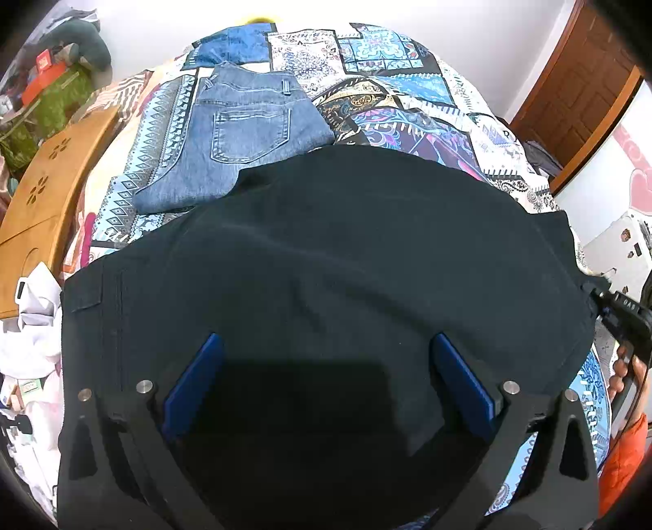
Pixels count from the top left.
1. Guess how far the surface at (197, 322) is from the lens. Tell me briefly.
Maybe 11.7 centimetres.
2. How much distance separates the camera from the black pants at (346, 260)? Answer in a sentence.
That's 13.2 centimetres.
3. Say the depth of the bed at (408, 109). Tell me briefly.
Somewhere near 25.8 centimetres.
4. i need the depth for the surface at (425, 261)
Answer in a sentence.
Its depth is about 13.5 centimetres.
5. please estimate depth for the surface at (290, 153)
Tell me briefly.
24.9 centimetres.
6. Camera-to-surface at (281, 172) range? Tell me briefly.
Maybe 18.2 centimetres.
7. How much farther off is the surface at (196, 179) than the surface at (141, 244)? Answer in a sentence.
It's 9.6 centimetres deeper.
